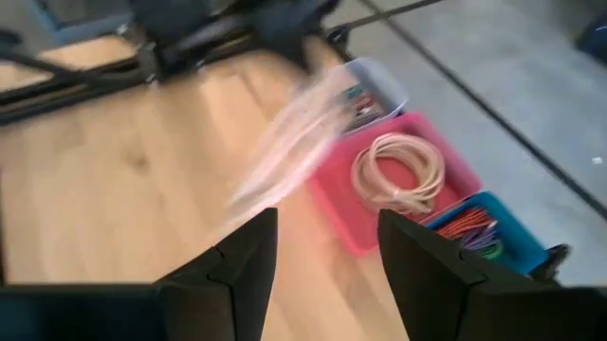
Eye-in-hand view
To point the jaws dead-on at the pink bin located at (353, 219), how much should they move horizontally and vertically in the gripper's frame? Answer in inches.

3.0 right / 8.4 down

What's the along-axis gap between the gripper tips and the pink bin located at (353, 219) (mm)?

373

